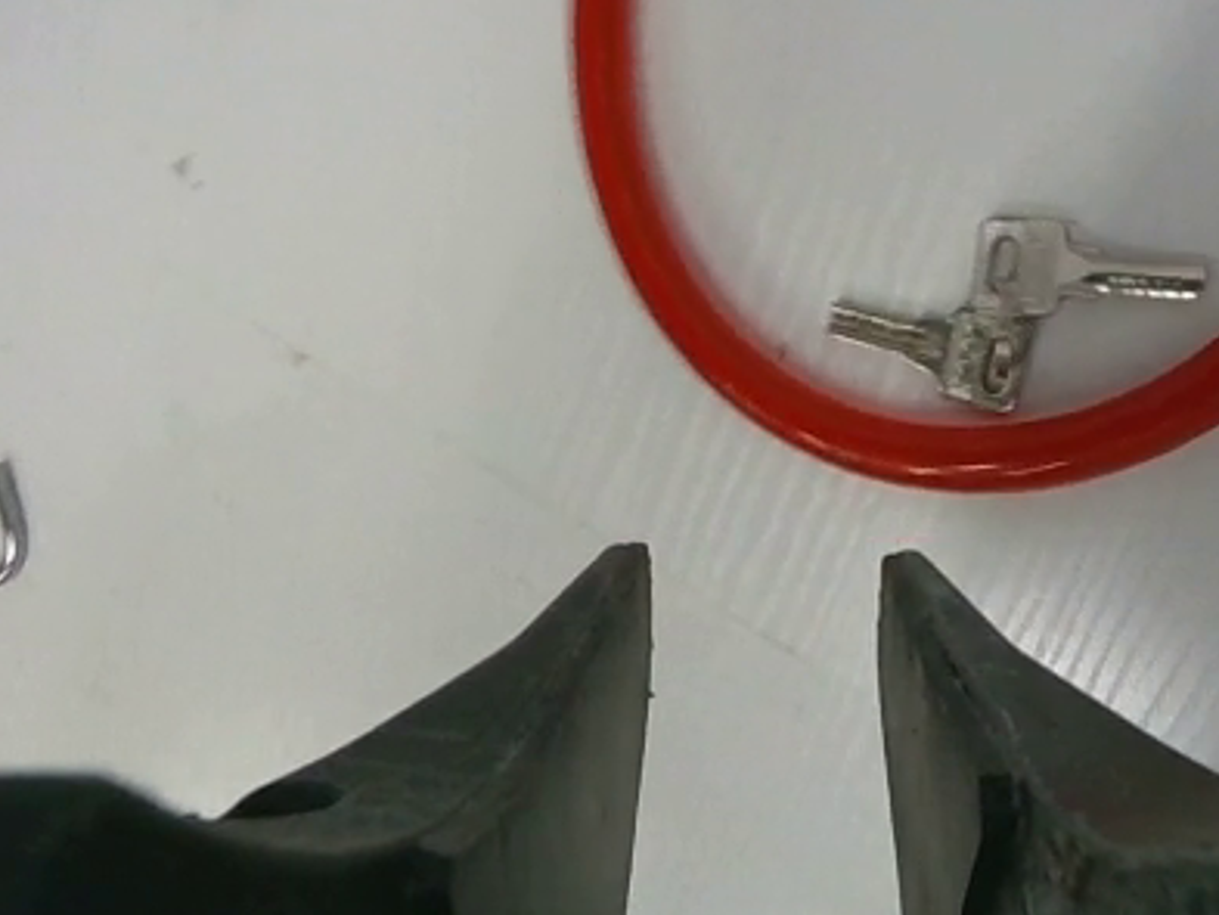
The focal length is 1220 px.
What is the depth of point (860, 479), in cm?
24.0
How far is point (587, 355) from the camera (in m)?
0.263
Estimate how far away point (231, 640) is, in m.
0.313
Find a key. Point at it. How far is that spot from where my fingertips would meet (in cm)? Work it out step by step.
Where the fingertips would meet: pixel (765, 578), depth ≈ 14.9 cm
Key: pixel (1031, 265), depth ≈ 22.0 cm
Ahead = object depth - fingertip depth = 22.0 - 14.9 = 7.1 cm
Right of the fingertips ≈ 4.8 cm
Down from the fingertips ≈ -4.8 cm
Straight-line distance = sqrt(ahead^2 + right^2 + down^2) = sqrt(7.1^2 + 4.8^2 + (-4.8)^2) = 9.8 cm
